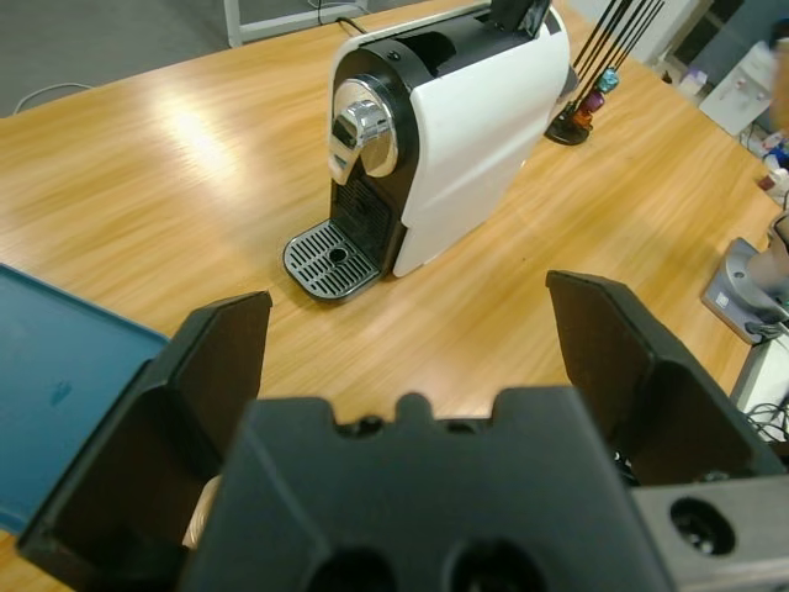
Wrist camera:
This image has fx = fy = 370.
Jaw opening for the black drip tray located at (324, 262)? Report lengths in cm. Best guess: 8.5cm.
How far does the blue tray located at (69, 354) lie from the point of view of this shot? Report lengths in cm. Its depth is about 30.7cm.
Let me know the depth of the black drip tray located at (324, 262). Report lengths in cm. 37.6cm, roughly.
